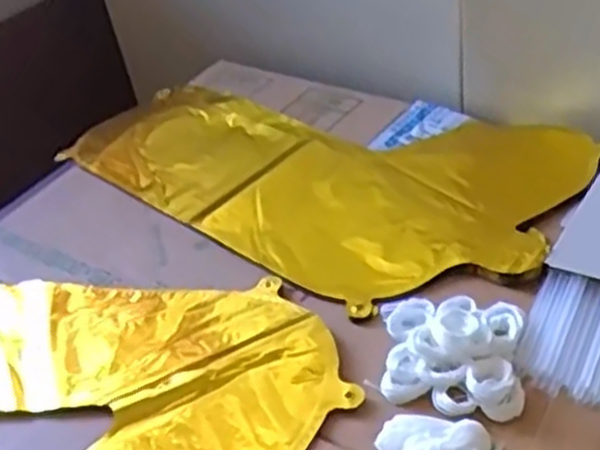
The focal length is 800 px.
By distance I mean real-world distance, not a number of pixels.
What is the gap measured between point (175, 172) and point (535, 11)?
312 millimetres

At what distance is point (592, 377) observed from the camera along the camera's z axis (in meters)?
0.426

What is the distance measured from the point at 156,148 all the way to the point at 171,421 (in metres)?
0.304

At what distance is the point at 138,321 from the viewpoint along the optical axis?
513 mm

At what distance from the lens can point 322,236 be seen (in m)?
0.557

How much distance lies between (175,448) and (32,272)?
0.202 meters

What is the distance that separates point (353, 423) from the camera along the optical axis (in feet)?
1.400

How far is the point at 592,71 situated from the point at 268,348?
15.07 inches

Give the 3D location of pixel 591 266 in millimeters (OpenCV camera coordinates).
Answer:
(178, 25, 480)

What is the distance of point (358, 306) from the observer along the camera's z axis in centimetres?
49.4

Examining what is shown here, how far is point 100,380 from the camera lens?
1.556ft

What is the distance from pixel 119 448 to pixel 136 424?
1.6 centimetres

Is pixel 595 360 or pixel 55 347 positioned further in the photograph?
pixel 55 347

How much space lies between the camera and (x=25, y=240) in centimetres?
60.3

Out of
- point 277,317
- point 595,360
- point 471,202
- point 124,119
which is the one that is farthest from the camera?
point 124,119

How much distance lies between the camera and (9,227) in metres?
0.632

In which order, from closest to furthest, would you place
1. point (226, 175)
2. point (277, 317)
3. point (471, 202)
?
1. point (277, 317)
2. point (471, 202)
3. point (226, 175)

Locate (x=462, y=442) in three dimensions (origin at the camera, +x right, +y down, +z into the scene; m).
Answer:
(0.079, 0.107, 0.384)

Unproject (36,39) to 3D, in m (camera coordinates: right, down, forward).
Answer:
(-0.341, -0.240, 1.083)

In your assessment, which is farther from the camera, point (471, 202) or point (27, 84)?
point (27, 84)

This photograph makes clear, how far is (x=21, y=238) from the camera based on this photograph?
60.7 centimetres

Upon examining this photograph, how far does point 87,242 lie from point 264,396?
0.213 metres

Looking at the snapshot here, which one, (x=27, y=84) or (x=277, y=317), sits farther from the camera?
(x=27, y=84)
